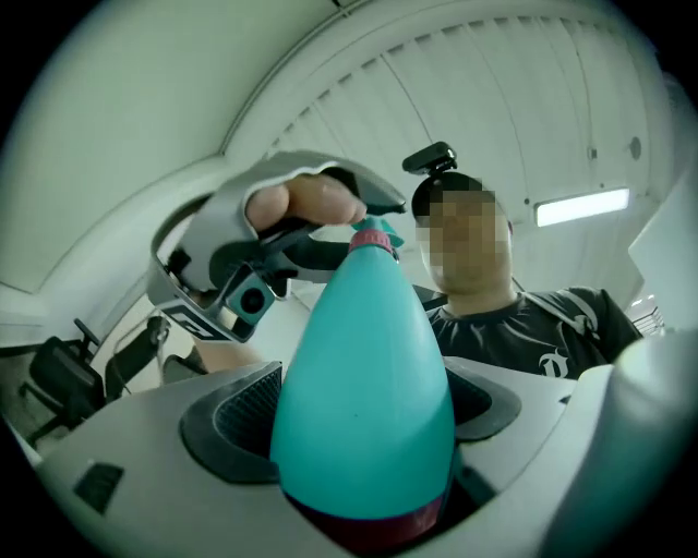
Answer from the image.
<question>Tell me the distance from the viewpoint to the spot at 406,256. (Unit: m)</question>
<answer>1.886m or so.</answer>
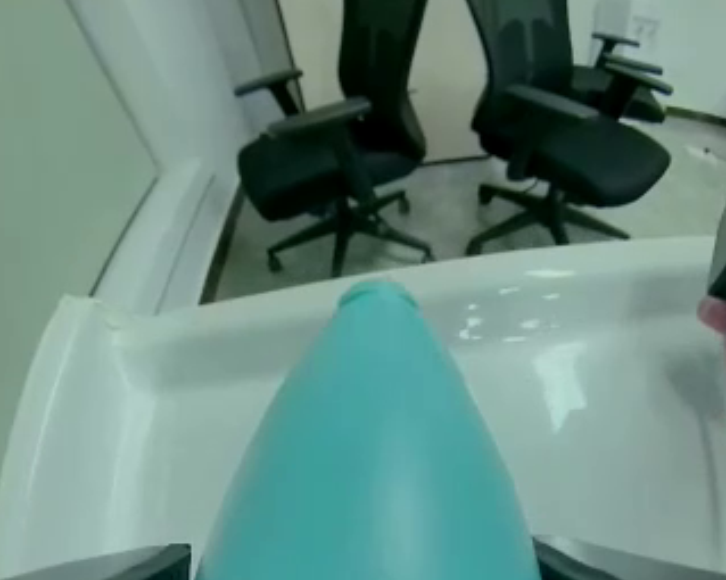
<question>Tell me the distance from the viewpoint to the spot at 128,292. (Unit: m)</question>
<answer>0.925m or so.</answer>
